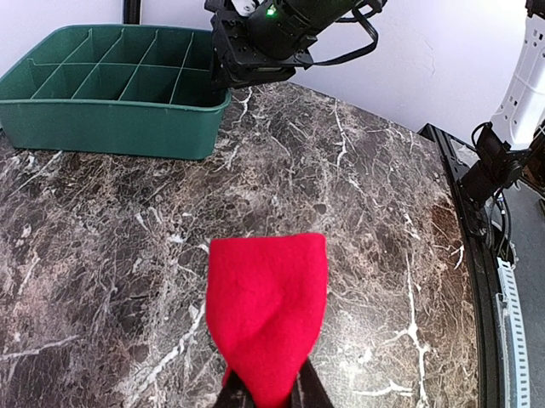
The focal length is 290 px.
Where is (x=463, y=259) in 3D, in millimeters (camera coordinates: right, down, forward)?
(287, 79, 353)

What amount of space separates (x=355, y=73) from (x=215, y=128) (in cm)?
40.0

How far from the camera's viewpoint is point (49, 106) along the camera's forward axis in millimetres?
237

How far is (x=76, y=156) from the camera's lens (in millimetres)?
302

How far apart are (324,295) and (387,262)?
0.272 metres

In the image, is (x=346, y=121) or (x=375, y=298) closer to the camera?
(x=375, y=298)

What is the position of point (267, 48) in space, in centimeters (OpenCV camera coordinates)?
(0.2, -13.7, 22.9)

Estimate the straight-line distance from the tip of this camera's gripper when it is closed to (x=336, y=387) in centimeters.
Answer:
18.1

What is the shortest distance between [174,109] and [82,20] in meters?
0.417

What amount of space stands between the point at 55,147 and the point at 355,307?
391 millimetres

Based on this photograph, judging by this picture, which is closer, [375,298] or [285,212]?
[375,298]

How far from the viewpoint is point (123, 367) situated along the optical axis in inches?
3.00

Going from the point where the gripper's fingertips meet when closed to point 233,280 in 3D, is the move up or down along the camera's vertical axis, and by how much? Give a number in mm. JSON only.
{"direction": "up", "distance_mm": 31}

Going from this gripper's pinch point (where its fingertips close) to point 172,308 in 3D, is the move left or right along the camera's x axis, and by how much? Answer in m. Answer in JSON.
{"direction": "left", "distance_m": 0.082}

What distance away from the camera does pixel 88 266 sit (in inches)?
9.15

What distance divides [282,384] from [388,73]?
0.625m

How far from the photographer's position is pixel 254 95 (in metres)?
0.464

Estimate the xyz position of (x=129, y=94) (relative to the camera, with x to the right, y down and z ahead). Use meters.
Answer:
(-0.165, -0.134, 0.310)

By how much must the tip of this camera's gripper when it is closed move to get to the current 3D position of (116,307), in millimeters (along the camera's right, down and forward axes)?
(-130, 36, 128)

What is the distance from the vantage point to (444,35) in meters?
0.440

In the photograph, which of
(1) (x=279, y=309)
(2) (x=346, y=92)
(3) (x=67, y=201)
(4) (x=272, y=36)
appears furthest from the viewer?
(2) (x=346, y=92)

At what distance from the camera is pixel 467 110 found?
1.788ft

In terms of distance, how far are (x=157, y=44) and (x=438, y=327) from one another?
1.832 feet

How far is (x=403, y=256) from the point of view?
33.0 centimetres

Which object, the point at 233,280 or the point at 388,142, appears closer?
the point at 233,280

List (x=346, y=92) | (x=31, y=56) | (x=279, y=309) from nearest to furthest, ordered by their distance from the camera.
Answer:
(x=279, y=309), (x=31, y=56), (x=346, y=92)

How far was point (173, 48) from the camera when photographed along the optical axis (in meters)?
0.409
